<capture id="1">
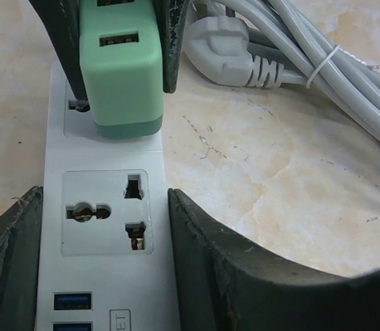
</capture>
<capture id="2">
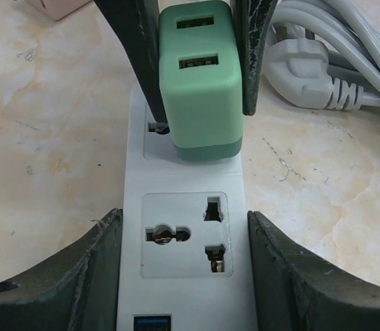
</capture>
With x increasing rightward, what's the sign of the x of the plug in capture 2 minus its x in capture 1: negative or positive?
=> positive
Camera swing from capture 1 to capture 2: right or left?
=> left
